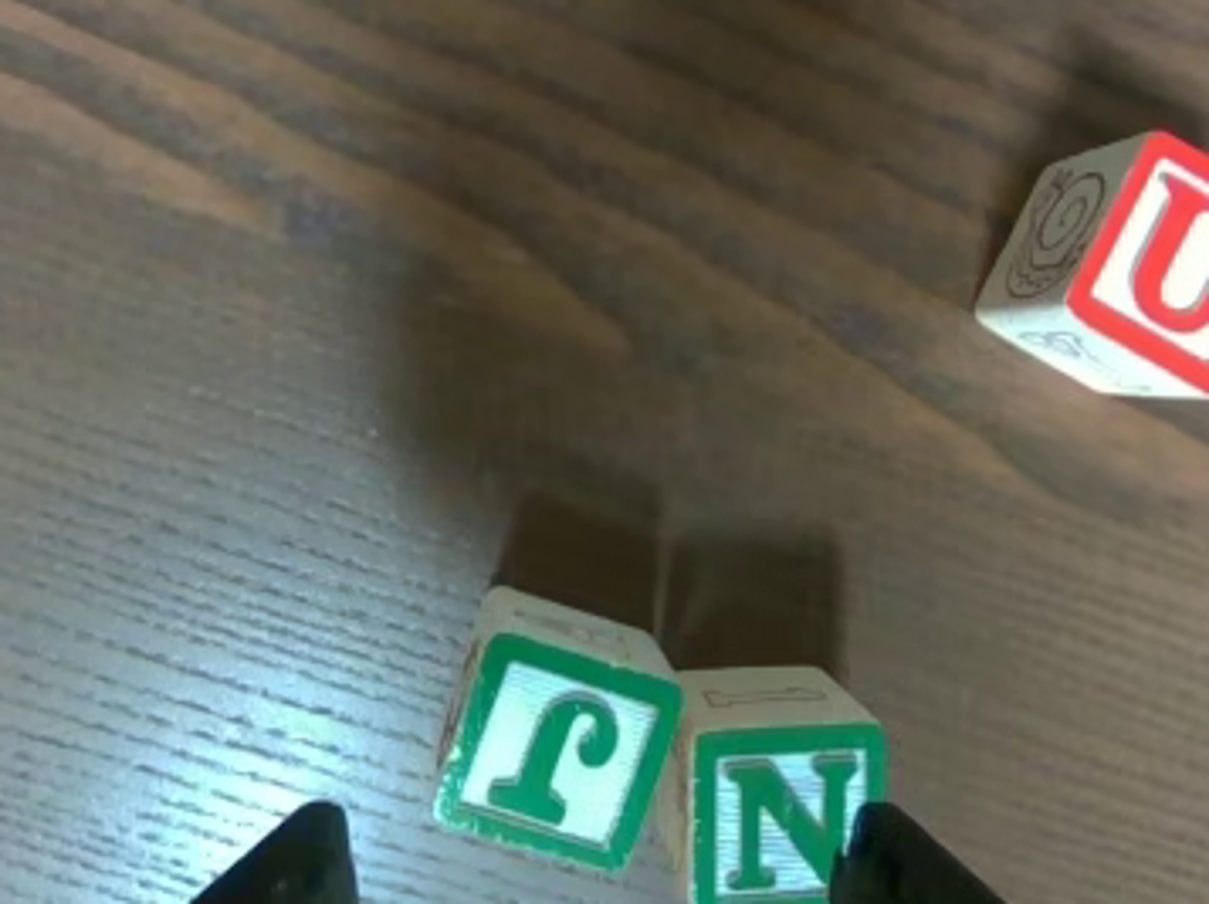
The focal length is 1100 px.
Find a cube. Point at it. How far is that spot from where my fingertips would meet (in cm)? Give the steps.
Where the fingertips would meet: at (574, 869), depth: about 9.5 cm
Cube: at (560, 726), depth: about 15.7 cm
Forward = object depth - fingertip depth = 15.7 - 9.5 = 6.2 cm
Right of the fingertips: about -0.3 cm
Down from the fingertips: about 0.1 cm
Straight-line distance = sqrt(forward^2 + right^2 + down^2) = sqrt(6.2^2 + (-0.3)^2 + 0.1^2) = 6.2 cm
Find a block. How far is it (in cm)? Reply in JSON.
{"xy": [1156, 252], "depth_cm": 16.0}
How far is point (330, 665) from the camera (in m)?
0.184
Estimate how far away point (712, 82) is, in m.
0.181
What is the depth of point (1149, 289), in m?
0.160
